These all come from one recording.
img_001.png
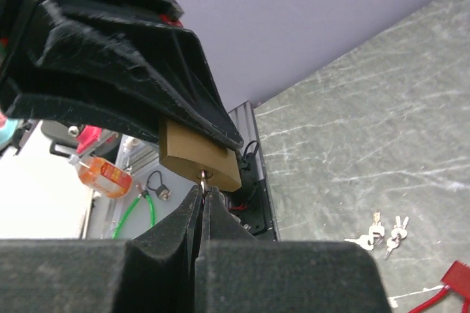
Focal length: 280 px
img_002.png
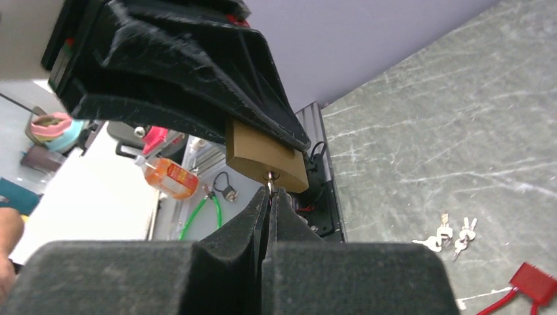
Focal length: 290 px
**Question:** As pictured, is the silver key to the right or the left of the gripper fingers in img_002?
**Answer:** right

